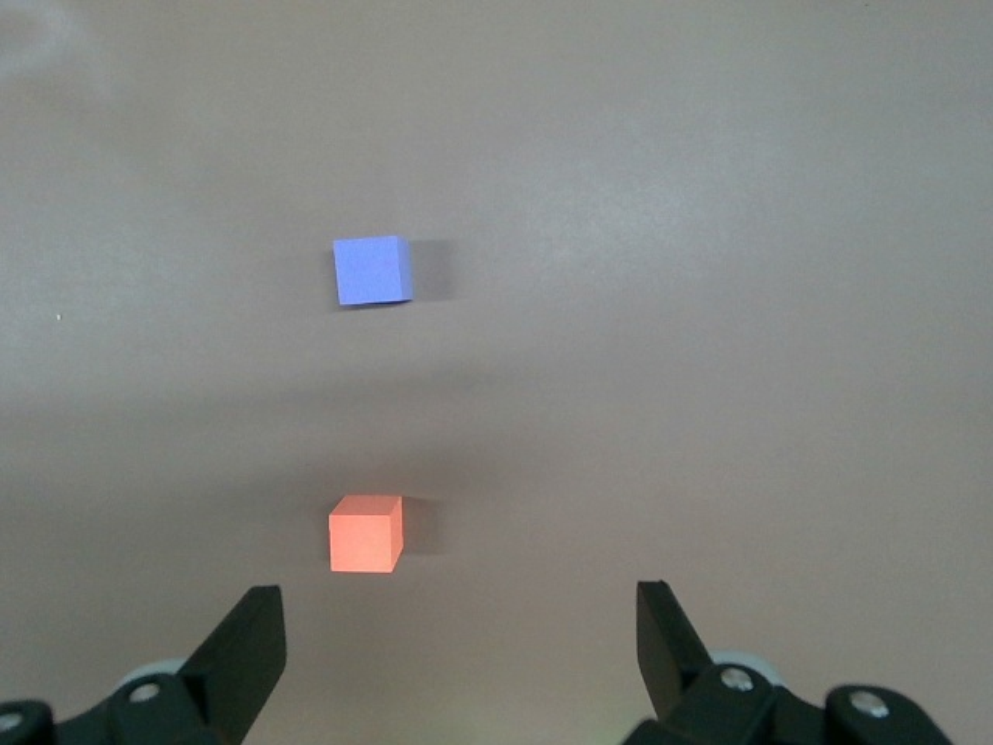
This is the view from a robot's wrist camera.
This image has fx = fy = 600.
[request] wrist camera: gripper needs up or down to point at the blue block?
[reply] Up, in the image.
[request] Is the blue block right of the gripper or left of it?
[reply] I'd say left.
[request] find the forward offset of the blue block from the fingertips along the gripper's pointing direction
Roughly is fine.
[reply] Something like 16 inches.
